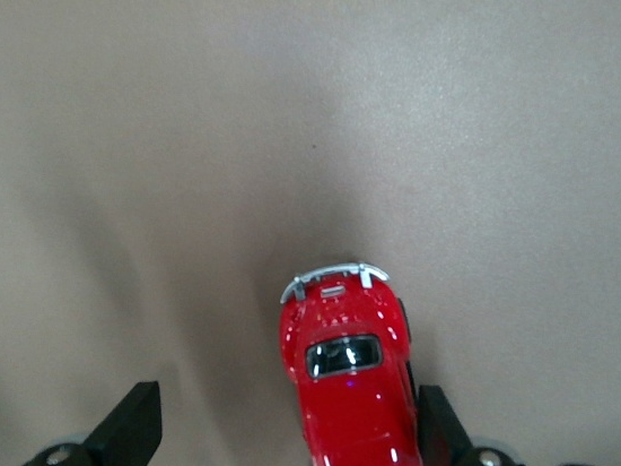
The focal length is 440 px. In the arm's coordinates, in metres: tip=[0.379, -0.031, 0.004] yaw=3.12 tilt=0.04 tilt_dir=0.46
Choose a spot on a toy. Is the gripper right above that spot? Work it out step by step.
Toy: at (352, 406)
Where the gripper would land: (294, 392)
Gap right in the picture ≈ 0.022 m
Gap up in the picture ≈ 0.011 m (measured in the arm's xy plane; from this camera angle, the point appears below the landing spot)
Picture right, in the arm's axes = (cos(yaw), sin(yaw)) = (cos(3.12), sin(3.12)) = (-1.000, 0.022)
Picture up, in the arm's axes = (-sin(yaw), cos(yaw)) = (-0.022, -1.000)
Move = gap right × picture right + gap up × picture up = 0.022 × (-1.000, 0.022) + 0.011 × (-0.022, -1.000) = (-0.022, -0.011) m
Target = tip + move = (0.379, -0.031) + (-0.022, -0.011) = (0.357, -0.042) m
Distance to move = √((-0.022)² + (-0.011)²) = 0.025 m
Lined up (within 0.02 m)? 0.025 ≥ 0.02, so no
